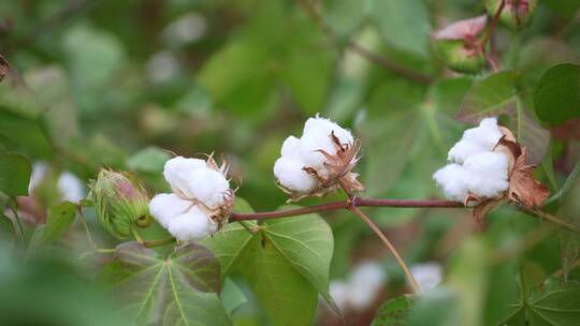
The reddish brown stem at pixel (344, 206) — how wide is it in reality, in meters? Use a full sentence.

For the reddish brown stem at pixel (344, 206), the width is 0.004 meters.

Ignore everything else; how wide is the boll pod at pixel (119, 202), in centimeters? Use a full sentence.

The width of the boll pod at pixel (119, 202) is 3.0 centimeters.

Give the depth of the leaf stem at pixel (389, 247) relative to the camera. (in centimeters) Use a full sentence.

Relative to the camera, the leaf stem at pixel (389, 247) sits at a depth of 69.6 centimeters.

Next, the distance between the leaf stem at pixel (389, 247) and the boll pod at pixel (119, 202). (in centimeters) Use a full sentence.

As the crow flies, the leaf stem at pixel (389, 247) to the boll pod at pixel (119, 202) is 15.4 centimeters.

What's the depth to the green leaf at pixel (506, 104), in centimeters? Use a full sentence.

The camera sees the green leaf at pixel (506, 104) at a depth of 77.2 centimeters.

